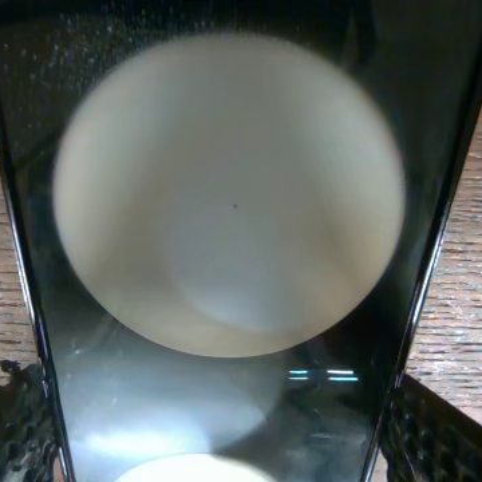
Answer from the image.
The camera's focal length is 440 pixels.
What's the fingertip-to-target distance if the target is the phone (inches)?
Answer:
1.9 in
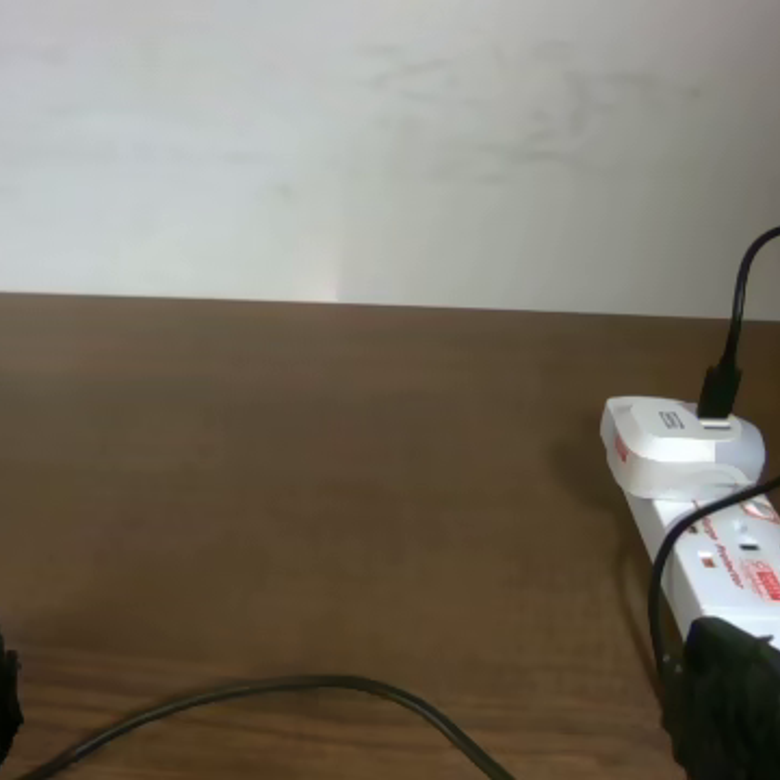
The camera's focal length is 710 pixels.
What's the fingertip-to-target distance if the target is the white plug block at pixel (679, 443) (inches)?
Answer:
11.7 in
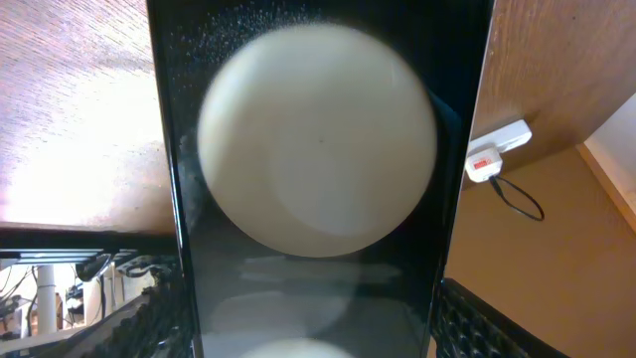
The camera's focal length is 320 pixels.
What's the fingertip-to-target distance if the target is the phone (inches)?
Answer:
1.5 in
